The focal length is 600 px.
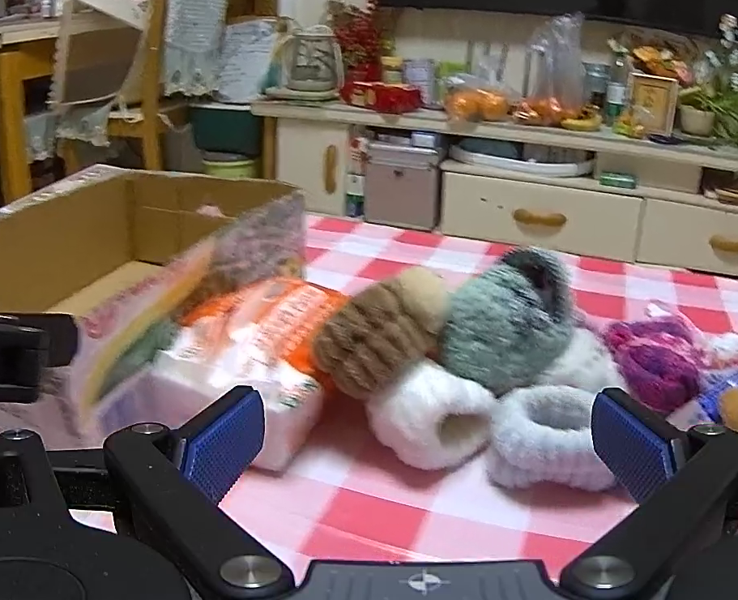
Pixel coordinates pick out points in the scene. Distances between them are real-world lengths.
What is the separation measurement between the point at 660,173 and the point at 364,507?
4.398ft

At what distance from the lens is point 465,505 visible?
0.315 metres

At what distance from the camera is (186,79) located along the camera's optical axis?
170.7cm

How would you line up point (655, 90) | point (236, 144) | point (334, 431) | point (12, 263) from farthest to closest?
point (236, 144) > point (655, 90) > point (12, 263) > point (334, 431)

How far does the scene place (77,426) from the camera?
0.304 m

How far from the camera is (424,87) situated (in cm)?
160.1

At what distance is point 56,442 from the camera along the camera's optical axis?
12.00 inches

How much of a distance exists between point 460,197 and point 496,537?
4.295 ft

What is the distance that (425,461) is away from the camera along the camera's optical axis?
0.329m

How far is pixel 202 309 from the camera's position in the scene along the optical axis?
0.391 m

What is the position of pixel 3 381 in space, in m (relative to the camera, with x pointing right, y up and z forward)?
(-0.109, -0.026, 0.155)

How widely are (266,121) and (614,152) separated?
3.260ft

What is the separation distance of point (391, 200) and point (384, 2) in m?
0.626

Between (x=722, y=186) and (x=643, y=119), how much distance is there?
0.887 feet

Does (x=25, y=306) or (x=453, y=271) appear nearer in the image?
(x=25, y=306)

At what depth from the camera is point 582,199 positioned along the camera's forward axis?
1.411 meters

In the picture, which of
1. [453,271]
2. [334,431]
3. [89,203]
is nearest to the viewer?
[334,431]

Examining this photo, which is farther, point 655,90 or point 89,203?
point 655,90

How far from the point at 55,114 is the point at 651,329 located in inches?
73.32

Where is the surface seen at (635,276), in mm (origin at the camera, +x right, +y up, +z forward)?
(274, 21, 581)

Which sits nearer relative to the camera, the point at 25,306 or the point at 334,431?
the point at 334,431

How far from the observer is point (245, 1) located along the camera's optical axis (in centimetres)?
192.9

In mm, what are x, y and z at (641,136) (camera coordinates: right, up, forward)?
(676, 402, 1359)
